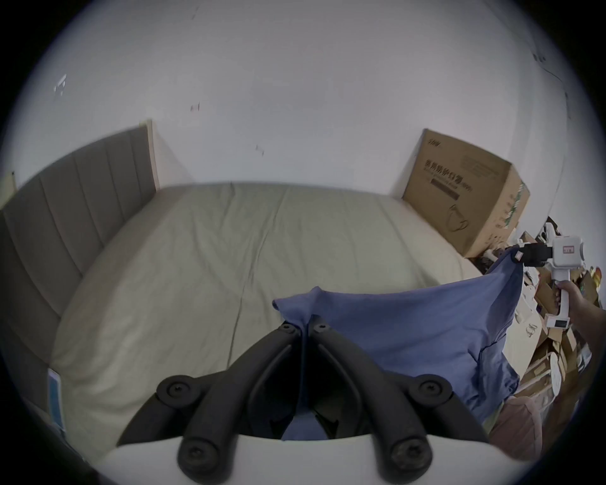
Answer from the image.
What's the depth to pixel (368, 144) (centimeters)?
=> 84.3
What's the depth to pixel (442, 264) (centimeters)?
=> 54.4
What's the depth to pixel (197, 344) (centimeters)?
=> 25.5
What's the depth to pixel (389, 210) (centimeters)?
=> 83.8
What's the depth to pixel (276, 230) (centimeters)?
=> 56.1
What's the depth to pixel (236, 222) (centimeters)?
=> 56.5
